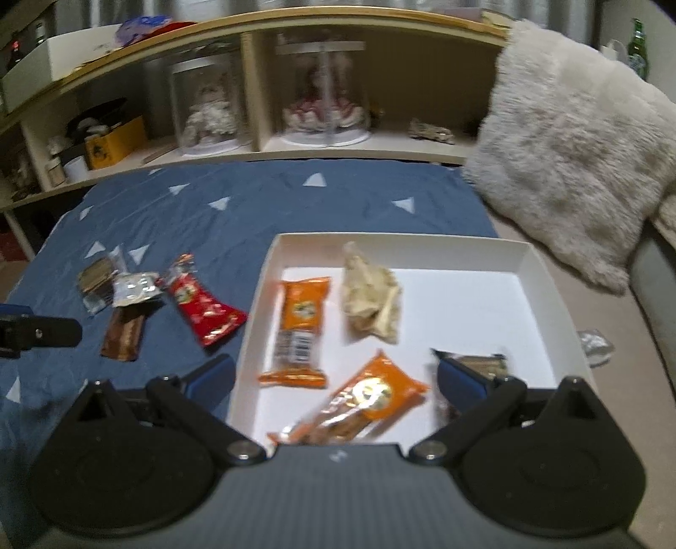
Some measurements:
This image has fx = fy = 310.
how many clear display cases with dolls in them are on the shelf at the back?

two

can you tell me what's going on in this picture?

a gripper is facing a bed or table with a blue cover, where wrappers and packets lie in and around a white tray, with shelves behind.

Report the depth value at the cream packet at column 370, row 302. Don't use digits.

Two hundred ninety-eight millimetres.

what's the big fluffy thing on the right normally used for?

resting or leaning on

From where this photo was taken, how far away is the white tray at column 545, row 275? Don't use digits.

Three hundred ten millimetres.

How long would a straight line from the shelf at column 294, row 150 to the cream packet at column 370, row 302 be? Don't use digits.

Four hundred two millimetres.

what is distance of the fluffy pillow at column 579, row 139 to the camera
Don't use digits.

Three hundred two millimetres.

